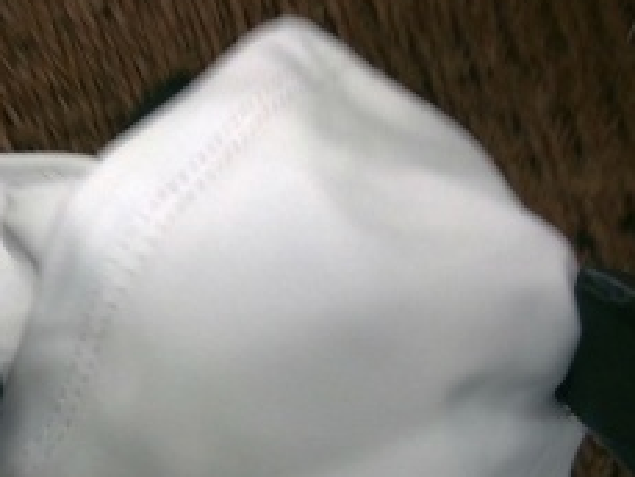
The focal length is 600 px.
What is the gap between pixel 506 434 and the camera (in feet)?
0.31

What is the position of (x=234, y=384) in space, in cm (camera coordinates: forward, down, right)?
(8.4, 2.0, -1.2)

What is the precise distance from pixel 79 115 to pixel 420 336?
0.335 ft

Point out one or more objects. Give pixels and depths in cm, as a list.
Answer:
- bunched cloth (295,317): 8.4 cm

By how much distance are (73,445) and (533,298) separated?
0.235 ft

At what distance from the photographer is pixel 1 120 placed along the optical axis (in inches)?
5.53

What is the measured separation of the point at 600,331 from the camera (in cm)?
8.9

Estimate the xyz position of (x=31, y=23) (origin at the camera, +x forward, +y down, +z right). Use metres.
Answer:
(0.143, -0.054, -0.071)

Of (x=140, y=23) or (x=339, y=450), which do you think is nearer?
(x=339, y=450)

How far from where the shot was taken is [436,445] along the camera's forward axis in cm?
9.0

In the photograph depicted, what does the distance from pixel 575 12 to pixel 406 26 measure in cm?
4.1

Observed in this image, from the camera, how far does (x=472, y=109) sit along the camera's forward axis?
0.15m

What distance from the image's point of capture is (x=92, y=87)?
0.14 metres

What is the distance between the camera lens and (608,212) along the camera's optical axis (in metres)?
0.15

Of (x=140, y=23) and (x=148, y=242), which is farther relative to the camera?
(x=140, y=23)

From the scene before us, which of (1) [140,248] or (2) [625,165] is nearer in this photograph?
(1) [140,248]

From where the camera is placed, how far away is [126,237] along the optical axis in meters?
0.09

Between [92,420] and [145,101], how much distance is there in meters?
0.09
